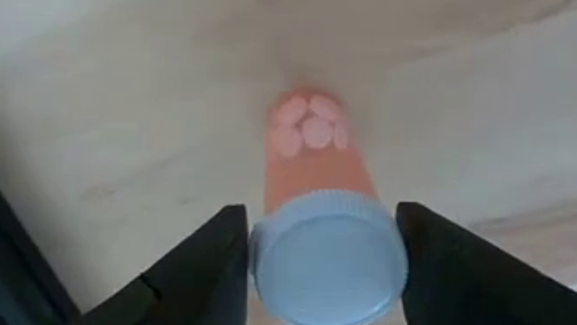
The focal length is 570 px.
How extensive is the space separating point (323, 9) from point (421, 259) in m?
0.07

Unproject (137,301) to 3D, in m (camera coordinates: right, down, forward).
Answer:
(-0.018, 0.016, 0.068)

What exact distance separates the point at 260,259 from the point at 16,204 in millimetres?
100

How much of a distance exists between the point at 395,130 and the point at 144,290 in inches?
3.87

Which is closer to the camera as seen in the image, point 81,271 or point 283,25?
point 283,25

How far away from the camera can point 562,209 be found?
168mm

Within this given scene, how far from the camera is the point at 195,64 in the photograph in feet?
0.47

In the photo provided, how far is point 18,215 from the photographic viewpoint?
0.16 metres

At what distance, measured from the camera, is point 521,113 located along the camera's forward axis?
153 millimetres

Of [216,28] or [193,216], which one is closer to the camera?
[216,28]

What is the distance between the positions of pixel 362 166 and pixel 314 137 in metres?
0.01

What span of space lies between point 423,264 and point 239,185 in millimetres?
79

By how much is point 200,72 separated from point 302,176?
0.05 m

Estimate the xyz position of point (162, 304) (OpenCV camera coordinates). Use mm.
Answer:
(-15, 17, 68)

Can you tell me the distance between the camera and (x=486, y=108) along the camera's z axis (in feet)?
0.50

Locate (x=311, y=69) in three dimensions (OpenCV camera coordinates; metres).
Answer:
(0.006, -0.024, 0.145)

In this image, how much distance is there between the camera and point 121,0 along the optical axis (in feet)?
0.44

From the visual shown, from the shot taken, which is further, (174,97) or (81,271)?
(81,271)

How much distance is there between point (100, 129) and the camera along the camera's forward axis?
15.1cm

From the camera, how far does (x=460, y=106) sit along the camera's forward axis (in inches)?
5.95

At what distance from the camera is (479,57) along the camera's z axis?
0.14 meters
